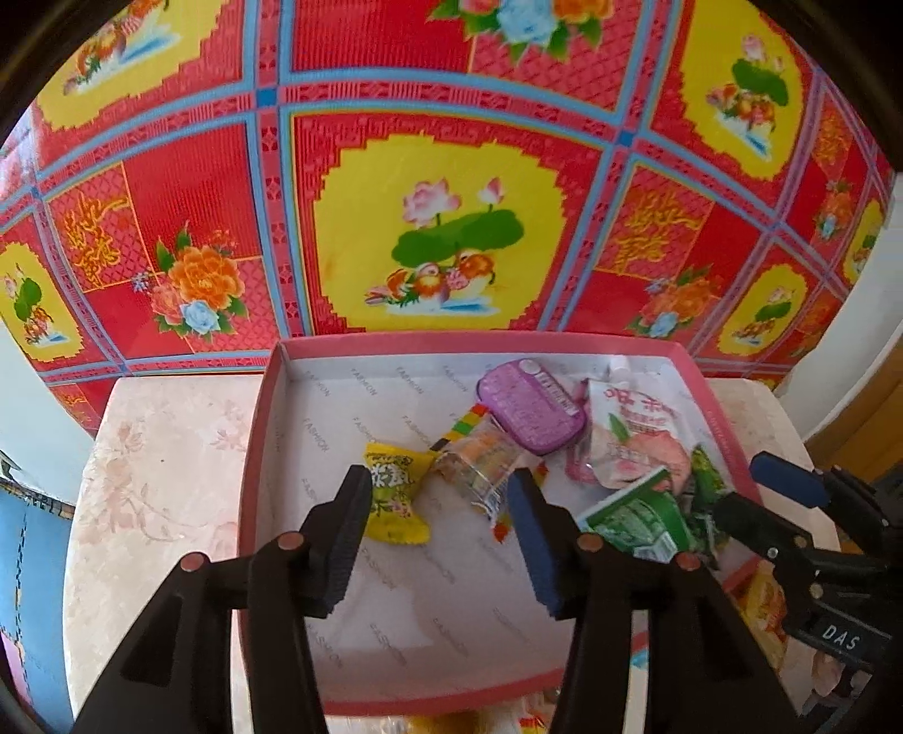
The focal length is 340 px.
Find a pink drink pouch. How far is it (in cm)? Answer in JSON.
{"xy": [631, 435], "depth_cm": 16.1}
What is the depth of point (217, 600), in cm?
5.5
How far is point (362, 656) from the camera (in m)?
0.108
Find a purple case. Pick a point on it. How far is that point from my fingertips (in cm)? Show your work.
Where the fingertips would meet: pixel (436, 473), depth: about 13.1 cm
Purple case: pixel (530, 407), depth: about 17.9 cm
Forward = object depth - fingertip depth = 17.9 - 13.1 = 4.8 cm
Right of the fingertips: about 5.0 cm
Down from the fingertips: about -2.2 cm
Total distance = sqrt(forward^2 + right^2 + down^2) = sqrt(4.8^2 + 5.0^2 + (-2.2)^2) = 7.3 cm
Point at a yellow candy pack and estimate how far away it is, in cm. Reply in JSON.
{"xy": [394, 497], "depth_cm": 13.9}
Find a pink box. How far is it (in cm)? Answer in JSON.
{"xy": [257, 445], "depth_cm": 13.8}
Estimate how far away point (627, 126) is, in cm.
10.1
